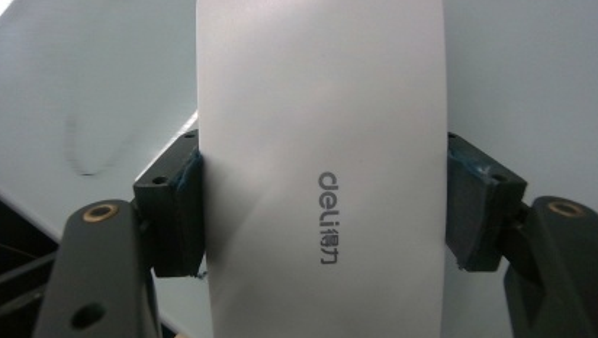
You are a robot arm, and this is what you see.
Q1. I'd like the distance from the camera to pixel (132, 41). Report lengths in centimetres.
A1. roughly 20.0 centimetres

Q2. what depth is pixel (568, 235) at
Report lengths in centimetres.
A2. roughly 6.3 centimetres

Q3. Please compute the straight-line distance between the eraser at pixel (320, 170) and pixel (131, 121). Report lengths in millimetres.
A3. roughly 165 millimetres

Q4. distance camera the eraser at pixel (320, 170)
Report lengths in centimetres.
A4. roughly 9.1 centimetres

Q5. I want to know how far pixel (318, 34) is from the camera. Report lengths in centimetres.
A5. roughly 9.0 centimetres

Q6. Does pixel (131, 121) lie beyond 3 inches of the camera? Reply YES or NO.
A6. YES

